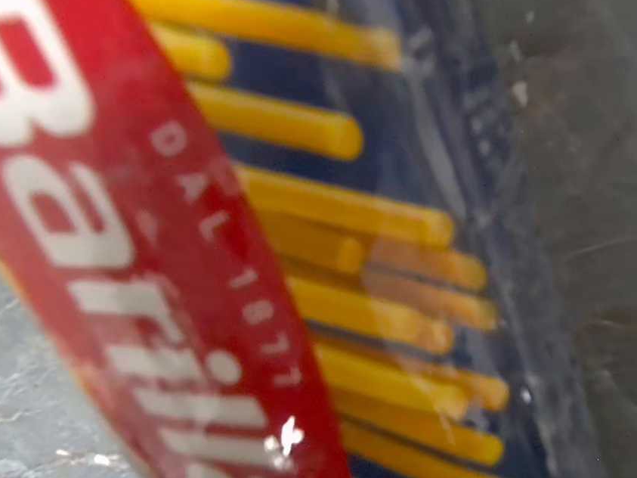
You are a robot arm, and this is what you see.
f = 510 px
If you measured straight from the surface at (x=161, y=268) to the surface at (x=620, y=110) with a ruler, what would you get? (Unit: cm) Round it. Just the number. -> 6
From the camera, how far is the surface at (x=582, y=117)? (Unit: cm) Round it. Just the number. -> 7
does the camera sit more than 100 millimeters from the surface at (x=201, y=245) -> No
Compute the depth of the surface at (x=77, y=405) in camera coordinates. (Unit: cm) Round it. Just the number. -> 13
